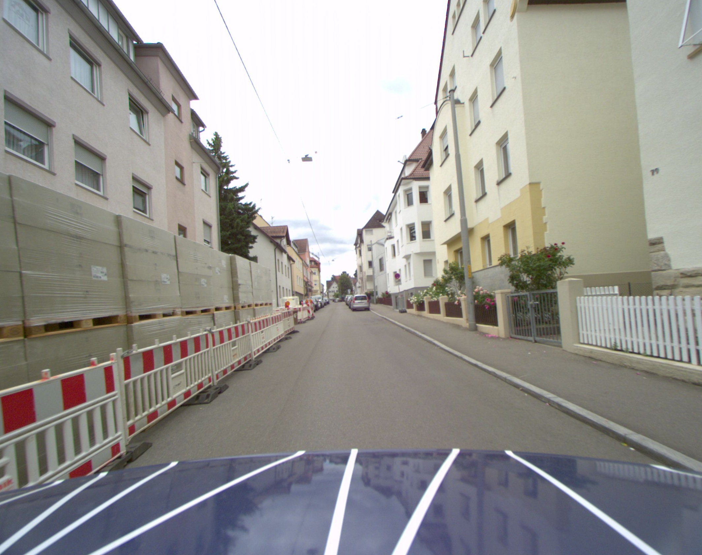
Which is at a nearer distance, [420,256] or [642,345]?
[642,345]

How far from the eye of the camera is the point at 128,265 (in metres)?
3.88

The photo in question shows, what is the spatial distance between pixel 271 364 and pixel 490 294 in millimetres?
9967

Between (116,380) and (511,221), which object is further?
(511,221)

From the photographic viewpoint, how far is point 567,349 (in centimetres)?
583

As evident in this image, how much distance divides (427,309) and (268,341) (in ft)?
32.5

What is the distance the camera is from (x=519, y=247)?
10.9 m

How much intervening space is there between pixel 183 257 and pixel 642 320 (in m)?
7.45

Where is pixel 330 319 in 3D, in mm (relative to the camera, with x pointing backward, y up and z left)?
(-21427, -3037, 1473)

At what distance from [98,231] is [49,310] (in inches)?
43.6

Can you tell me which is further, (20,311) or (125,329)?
(125,329)

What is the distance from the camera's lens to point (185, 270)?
528 centimetres

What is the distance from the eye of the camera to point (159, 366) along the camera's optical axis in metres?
3.83

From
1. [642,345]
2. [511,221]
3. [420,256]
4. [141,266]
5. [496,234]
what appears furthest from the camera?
[420,256]

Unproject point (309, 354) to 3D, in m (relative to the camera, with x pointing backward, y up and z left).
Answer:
(-8.56, -2.25, 1.17)

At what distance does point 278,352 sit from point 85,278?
647 centimetres

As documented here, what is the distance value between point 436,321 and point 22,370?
13.9m

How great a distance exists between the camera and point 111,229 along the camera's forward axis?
144 inches

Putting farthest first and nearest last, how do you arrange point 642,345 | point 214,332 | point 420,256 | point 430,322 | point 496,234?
1. point 420,256
2. point 430,322
3. point 496,234
4. point 214,332
5. point 642,345

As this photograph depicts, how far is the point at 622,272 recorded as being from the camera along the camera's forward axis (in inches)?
394

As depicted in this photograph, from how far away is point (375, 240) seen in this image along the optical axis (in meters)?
58.5

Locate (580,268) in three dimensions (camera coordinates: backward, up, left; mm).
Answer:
(-9985, 282, -7708)

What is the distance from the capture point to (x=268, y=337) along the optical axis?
898 centimetres
